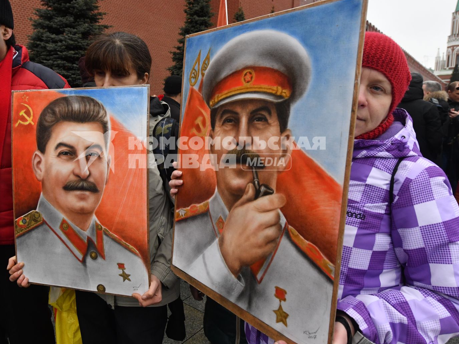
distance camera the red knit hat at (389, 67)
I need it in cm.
The camera is separated from the red knit hat at (389, 67) by 85 cm.
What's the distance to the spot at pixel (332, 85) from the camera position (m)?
The spot at pixel (332, 85) has a depth from the camera of 0.73 m.
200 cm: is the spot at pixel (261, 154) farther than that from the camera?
No
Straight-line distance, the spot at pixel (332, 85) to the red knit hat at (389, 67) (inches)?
The spot at pixel (332, 85) and the red knit hat at (389, 67) sit about 8 in from each other.
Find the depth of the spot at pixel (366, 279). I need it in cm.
Along the camera's viewing axis, the spot at pixel (366, 279) is 87 cm out.
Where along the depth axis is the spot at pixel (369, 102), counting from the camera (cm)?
The spot at pixel (369, 102) lies at roughly 86 cm from the camera.
